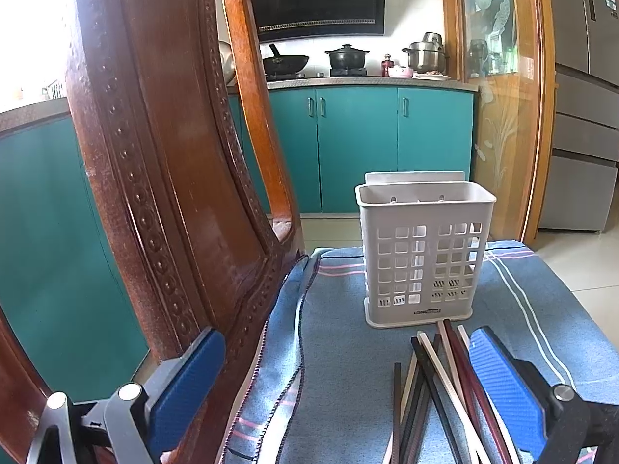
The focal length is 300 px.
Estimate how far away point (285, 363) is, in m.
0.287
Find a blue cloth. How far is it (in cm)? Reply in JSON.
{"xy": [305, 446], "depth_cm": 20.5}
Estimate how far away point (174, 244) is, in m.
0.165
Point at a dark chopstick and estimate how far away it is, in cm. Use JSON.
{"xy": [425, 364], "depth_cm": 27.8}
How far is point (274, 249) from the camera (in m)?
0.315
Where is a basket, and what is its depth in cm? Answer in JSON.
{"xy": [422, 231], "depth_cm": 28.6}
